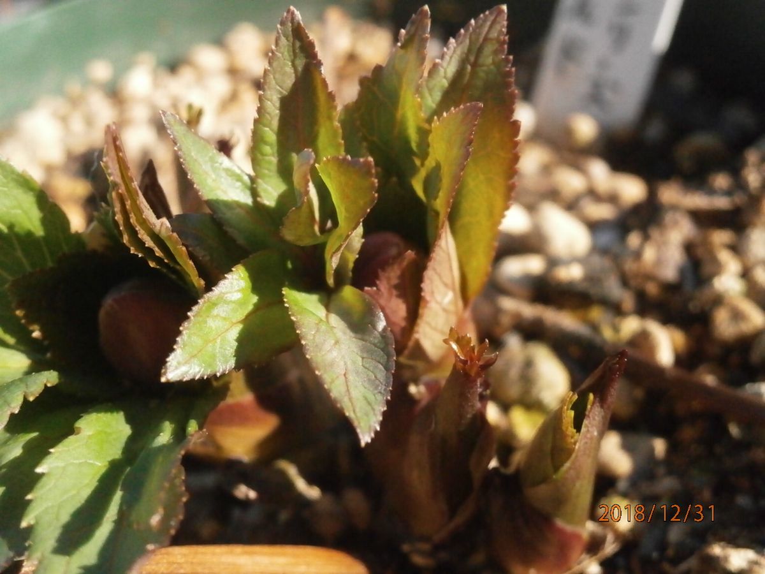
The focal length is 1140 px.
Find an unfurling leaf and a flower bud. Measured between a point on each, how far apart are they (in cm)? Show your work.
Unfurling leaf: pixel (491, 137), depth ≈ 11.6 cm
Flower bud: pixel (141, 326), depth ≈ 11.5 cm
Offset in the image plane ≈ 4.0 cm
Depth offset = 11.6 − 11.5 = 0.1 cm
Straight-line distance = √(offset in the image plane² + depth offset²) = √(4.0² + 0.1²) = 4.0 cm
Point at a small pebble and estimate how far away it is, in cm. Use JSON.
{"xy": [528, 375], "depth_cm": 14.7}
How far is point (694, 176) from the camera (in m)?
0.196
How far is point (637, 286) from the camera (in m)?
0.167
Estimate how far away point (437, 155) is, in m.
0.111
